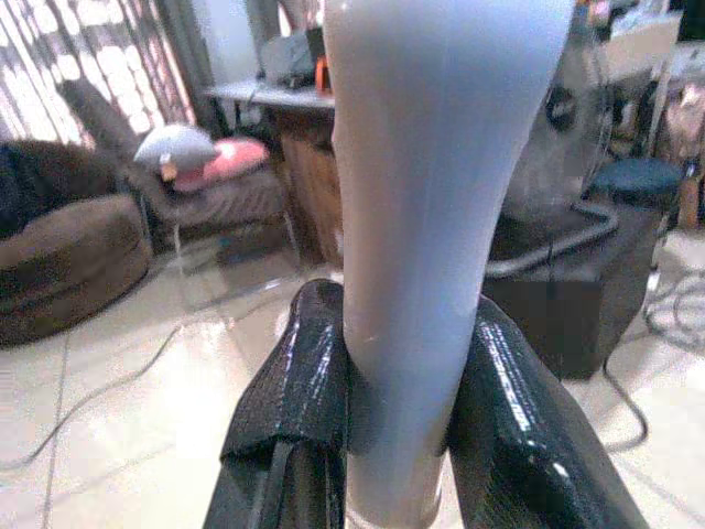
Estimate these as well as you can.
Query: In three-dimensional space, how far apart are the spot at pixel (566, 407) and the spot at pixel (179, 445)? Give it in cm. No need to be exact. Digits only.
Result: 112
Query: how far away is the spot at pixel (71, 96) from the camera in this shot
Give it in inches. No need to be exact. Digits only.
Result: 47
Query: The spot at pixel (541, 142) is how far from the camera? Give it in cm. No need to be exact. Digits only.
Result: 84
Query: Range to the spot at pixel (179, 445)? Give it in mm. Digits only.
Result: 1023
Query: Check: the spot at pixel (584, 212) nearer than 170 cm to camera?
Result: yes
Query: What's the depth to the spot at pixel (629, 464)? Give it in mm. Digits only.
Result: 819
